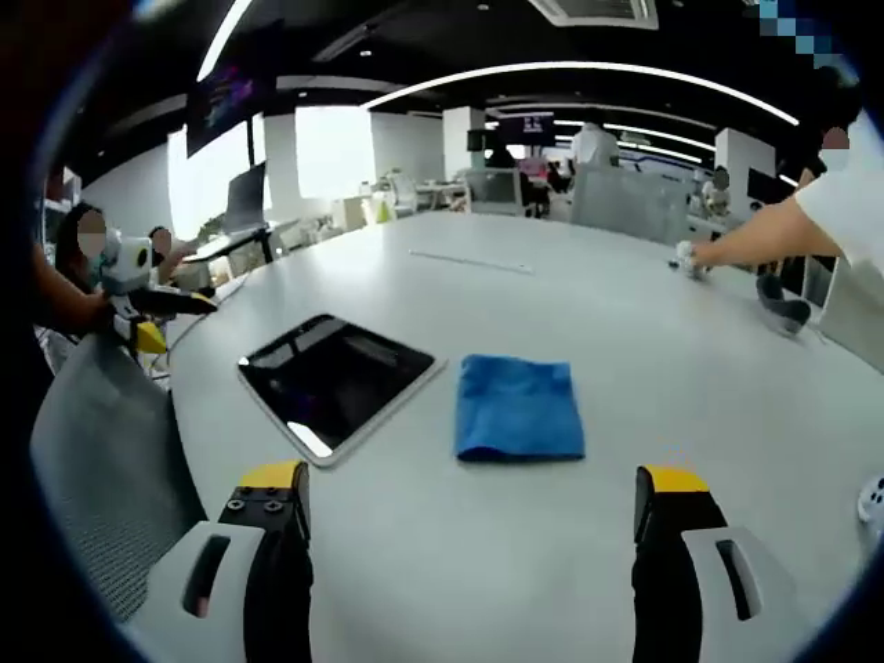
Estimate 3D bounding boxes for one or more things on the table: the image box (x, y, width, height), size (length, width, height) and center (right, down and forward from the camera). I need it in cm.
- blue cloth: [454, 355, 130, 106]; [9.8, 9.3, 2.3]; [6.1, 6.2, 22.4] cm

